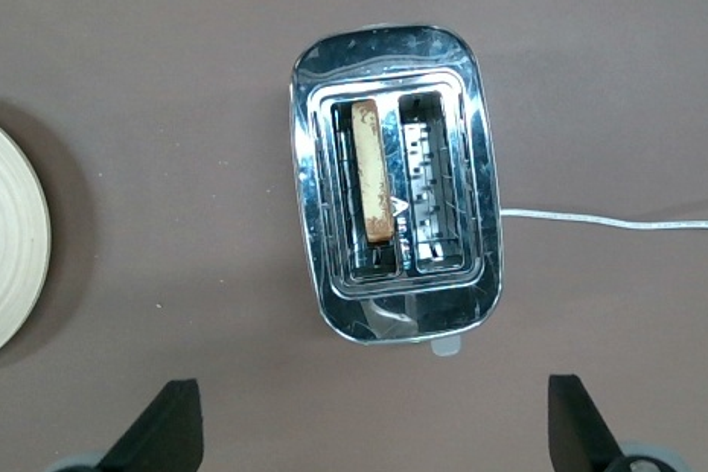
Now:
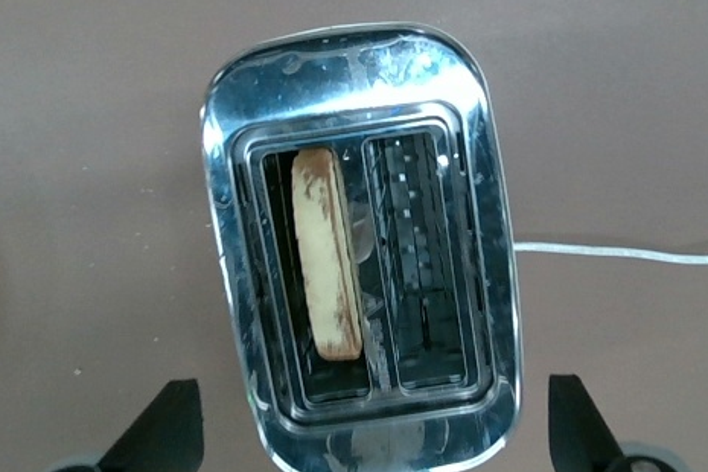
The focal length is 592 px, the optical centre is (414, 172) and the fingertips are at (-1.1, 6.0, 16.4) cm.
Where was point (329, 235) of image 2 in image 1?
[377, 144]
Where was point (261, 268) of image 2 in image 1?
[325, 183]
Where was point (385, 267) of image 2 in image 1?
[409, 186]
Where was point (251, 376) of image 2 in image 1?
[314, 259]
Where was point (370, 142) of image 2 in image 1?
[401, 97]
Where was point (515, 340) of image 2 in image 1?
[498, 237]
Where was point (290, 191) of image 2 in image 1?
[349, 124]
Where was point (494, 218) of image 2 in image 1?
[482, 149]
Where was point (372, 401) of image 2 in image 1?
[397, 278]
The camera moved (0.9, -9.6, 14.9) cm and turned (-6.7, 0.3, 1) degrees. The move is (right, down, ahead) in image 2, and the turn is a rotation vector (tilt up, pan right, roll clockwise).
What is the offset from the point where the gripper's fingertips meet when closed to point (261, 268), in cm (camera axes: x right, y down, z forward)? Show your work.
Same point in image 1: (325, 183)
Lens distortion: small
Without the rotation = (325, 183) rotated by (6.7, -0.3, -1) degrees = (321, 115)
Parallax in y = 115 − 268 = -153 px
Pixels from centre = 115 − 172 = -57 px
Depth = (focal length × move down − pixels from centre × move ahead) / parallax = (592 × (-9.6) − (-57) × 14.9) / (-153) = (-5683.2 − (-849.3)) / (-153) = -4833.9 / (-153) = 31.6 cm
Right of the camera = (x − centre x) × depth / focal length = (261 − 414) × 31.6 / 592 = -8.2 cm
Down from the camera = (y − centre y) × depth / focal length = (268 − 172) × 31.6 / 592 = 5.1 cm
From the fingertips = (right, down, depth) − fingertips = (-8.2, 5.1, 31.6) − (-1.1, 6.0, 16.4) = (-7.1, -0.9, 15.2) cm
Is that point where the fingertips would close? no
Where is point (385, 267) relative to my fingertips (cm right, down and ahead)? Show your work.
Same point in image 1: (409, 186)
Lens distortion: small
Without the rotation = (409, 186) rotated by (6.7, -0.3, -1) degrees = (406, 117)
Parallax in y = 117 − 267 = -150 px
Pixels from centre = 117 − 172 = -55 px
Depth = (focal length × move down − pixels from centre × move ahead) / parallax = (592 × (-9.6) − (-55) × 14.9) / (-150) = (-5683.2 − (-819.5)) / (-150) = -4863.7 / (-150) = 32.4 cm
Right of the camera = (x − centre x) × depth / focal length = (385 − 414) × 32.4 / 592 = -1.6 cm
Down from the camera = (y − centre y) × depth / focal length = (267 − 172) × 32.4 / 592 = 5.2 cm
From the fingertips = (right, down, depth) − fingertips = (-1.6, 5.2, 32.4) − (-1.1, 6.0, 16.4) = (-0.5, -0.8, 16.0) cm
Is that point where the fingertips would close? no
